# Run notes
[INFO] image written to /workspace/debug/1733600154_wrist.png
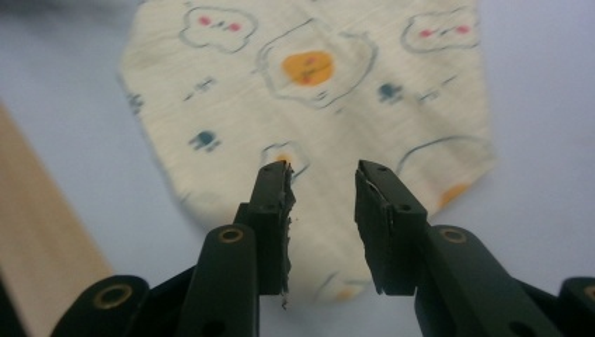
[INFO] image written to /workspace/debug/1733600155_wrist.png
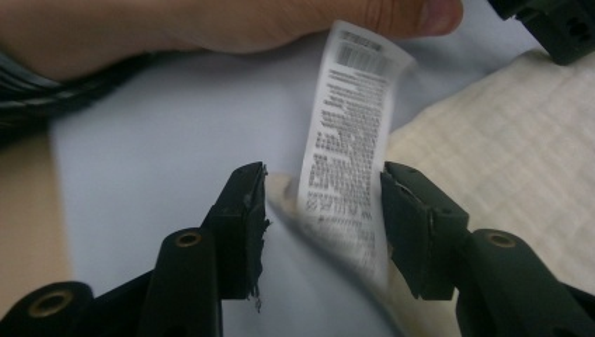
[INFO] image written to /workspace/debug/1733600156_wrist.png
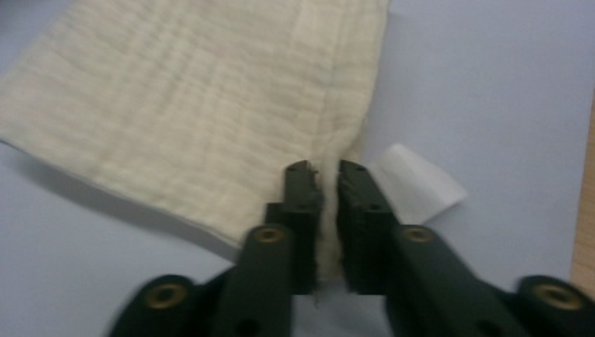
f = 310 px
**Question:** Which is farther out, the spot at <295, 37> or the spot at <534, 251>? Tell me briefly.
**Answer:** The farther one is the spot at <295, 37>.

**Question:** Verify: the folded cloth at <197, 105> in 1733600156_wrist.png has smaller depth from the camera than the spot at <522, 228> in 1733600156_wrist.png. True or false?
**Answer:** False.

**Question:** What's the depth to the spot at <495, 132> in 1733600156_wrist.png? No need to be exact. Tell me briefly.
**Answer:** Close to 13 cm.

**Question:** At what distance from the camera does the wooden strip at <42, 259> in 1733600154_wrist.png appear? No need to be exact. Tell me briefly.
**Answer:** I'd estimate 16 cm.

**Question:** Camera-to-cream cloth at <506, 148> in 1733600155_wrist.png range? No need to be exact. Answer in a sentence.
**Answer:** The camera is 12 cm from the cream cloth at <506, 148> in 1733600155_wrist.png.

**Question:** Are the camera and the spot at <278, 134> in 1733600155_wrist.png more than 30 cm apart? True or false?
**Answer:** False.

